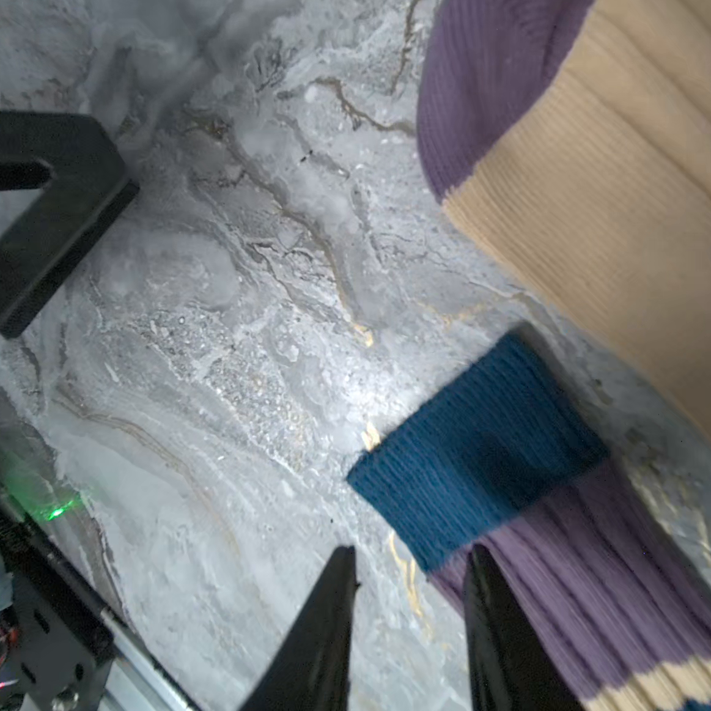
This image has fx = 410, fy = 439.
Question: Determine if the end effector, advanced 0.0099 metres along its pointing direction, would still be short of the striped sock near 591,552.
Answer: Yes.

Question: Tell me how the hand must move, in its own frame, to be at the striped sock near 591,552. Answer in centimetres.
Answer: 5.2 centimetres to the right, then 2.1 centimetres down, then 2.1 centimetres forward.

